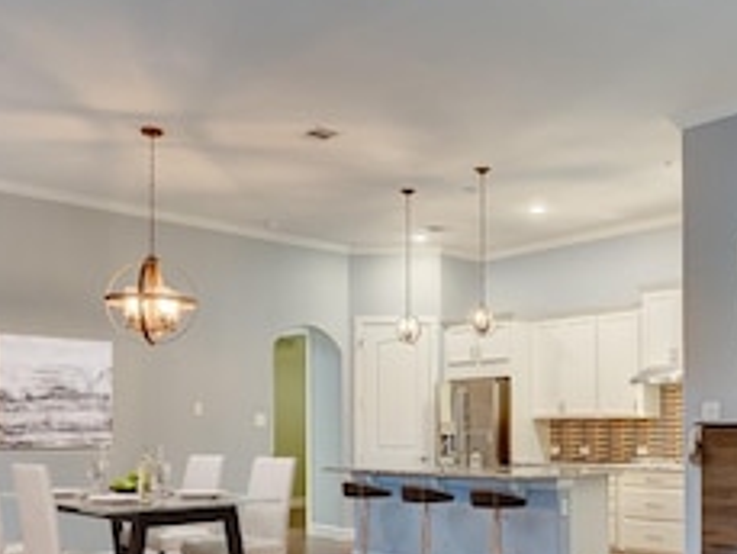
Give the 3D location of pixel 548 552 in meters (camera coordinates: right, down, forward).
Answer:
(1.30, 1.97, 6.13)

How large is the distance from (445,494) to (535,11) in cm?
356

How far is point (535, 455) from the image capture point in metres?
9.11

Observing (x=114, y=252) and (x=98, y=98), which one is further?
(x=114, y=252)

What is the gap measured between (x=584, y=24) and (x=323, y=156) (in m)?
2.66

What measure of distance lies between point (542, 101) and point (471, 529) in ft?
10.4

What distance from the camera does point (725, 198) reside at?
5575 millimetres

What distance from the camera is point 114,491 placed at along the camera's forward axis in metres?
6.17

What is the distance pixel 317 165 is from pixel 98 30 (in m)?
2.38

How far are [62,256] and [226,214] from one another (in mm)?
1427

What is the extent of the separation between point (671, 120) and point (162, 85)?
124 inches

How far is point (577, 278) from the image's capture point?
9201 millimetres

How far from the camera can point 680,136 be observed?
6172 millimetres

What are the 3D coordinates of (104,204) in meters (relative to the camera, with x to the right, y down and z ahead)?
(-2.16, -0.53, 8.30)

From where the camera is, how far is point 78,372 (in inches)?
314

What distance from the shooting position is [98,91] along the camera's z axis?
19.0 feet

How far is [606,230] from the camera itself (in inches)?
350

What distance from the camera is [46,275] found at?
7963 millimetres

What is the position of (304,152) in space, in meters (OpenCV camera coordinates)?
(-0.40, -0.83, 6.85)
